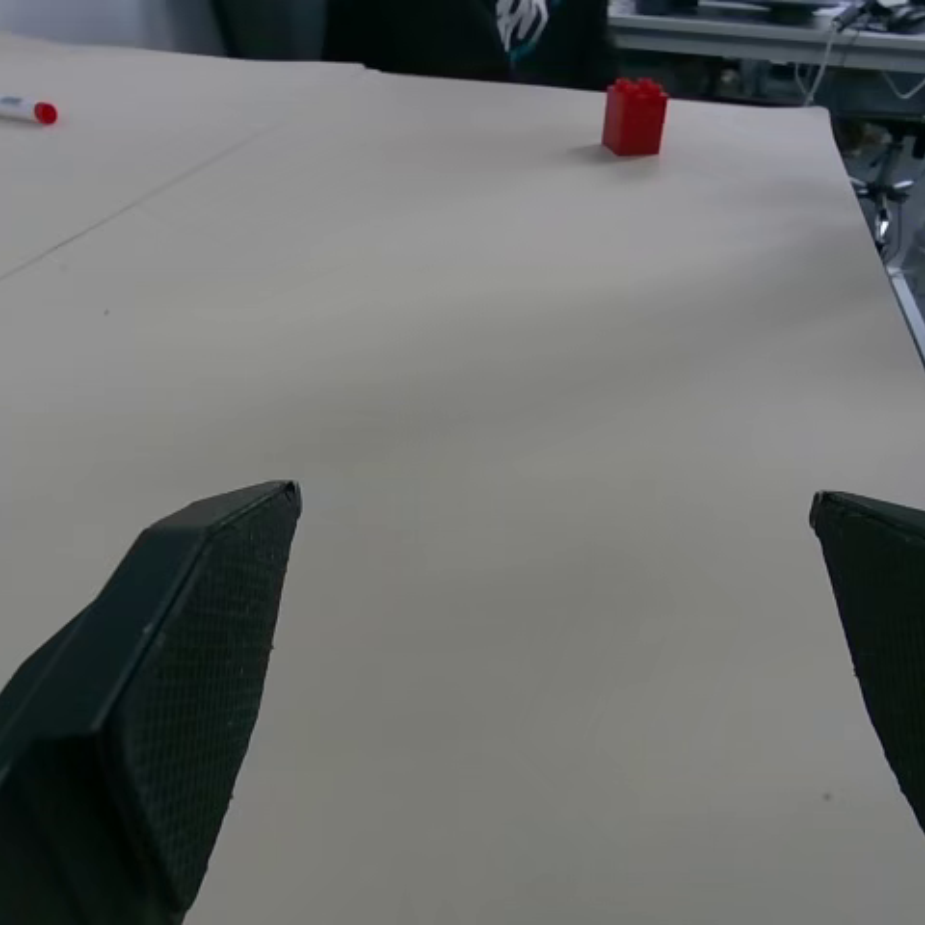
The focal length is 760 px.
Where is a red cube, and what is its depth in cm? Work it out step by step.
Location: (634, 110)
Opposite edges: (605, 114), (664, 121)
Size in the image = sqrt((664 - 605)^2 + (121 - 114)^2) = 59 px
Actual size: about 4.2 cm
Distance = focal length * actual size / size in the image = 760 * 4.2 / 59 = 54.1 cm
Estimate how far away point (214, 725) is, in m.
0.072
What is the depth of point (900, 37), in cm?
100.0
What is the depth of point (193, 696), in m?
0.068
